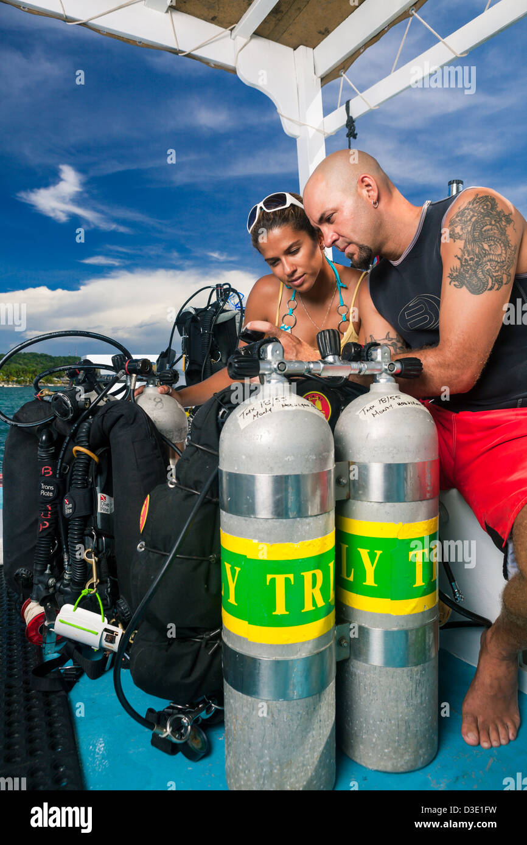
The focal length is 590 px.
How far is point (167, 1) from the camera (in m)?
2.020
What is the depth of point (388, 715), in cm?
96.0
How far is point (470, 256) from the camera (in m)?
1.156
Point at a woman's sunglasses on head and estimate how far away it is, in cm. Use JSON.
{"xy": [271, 206], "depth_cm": 168.0}
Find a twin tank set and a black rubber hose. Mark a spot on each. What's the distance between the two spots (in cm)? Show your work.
Twin tank set: at (327, 573), depth ~ 90.9 cm
Black rubber hose: at (146, 603), depth ~ 99.4 cm
Offset across the image ~ 30.4 cm
Depth offset = 99.4 - 90.9 = 8.5 cm
Total distance = sqrt(offset across the image**2 + depth offset**2) = sqrt(30.4**2 + 8.5**2) = 31.6 cm
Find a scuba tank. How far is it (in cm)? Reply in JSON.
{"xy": [277, 585], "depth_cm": 86.2}
